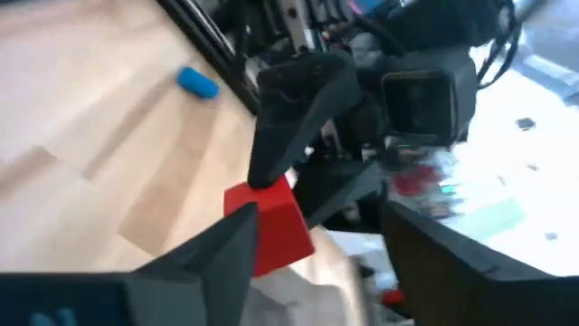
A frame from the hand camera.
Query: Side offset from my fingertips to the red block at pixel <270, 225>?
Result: Left by 1.9 cm
